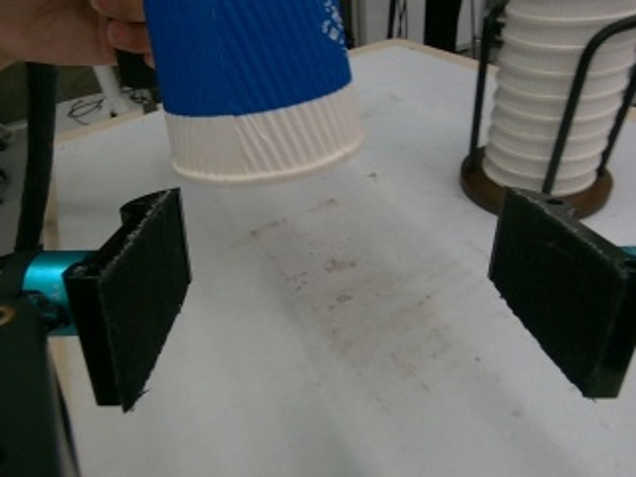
depth of the spot at pixel <165, 154> 45.2 centimeters.
I'd like the distance from the camera to the spot at pixel <354, 42>. 207.2 centimeters.
Estimate the distance between the camera and the spot at pixel <448, 289>. 26.5 centimeters.
distance from camera to the spot at pixel <313, 368>? 23.1 centimeters.
Give me the range from the camera to the spot at pixel <235, 142>. 13.1 centimeters.
Going by depth from the camera, is the spot at pixel <571, 159> the nearer one relative to the spot at pixel <62, 181>? True or false? True.
